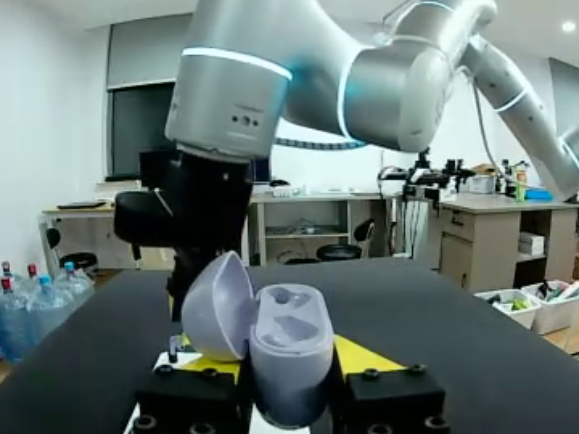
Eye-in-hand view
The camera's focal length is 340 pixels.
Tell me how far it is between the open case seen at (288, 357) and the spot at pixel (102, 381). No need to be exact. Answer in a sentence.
That's roughly 32 cm.

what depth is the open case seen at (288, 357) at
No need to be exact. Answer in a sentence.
It's 9 cm away.

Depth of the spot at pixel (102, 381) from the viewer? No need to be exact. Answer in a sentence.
It's 30 cm away.

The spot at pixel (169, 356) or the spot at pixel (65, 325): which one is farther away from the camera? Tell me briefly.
Looks like the spot at pixel (65, 325).

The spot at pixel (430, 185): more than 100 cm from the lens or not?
yes

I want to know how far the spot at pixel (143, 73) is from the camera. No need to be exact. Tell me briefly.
Depth: 280 cm.

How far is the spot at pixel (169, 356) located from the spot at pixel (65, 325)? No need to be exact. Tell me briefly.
22 cm or so.

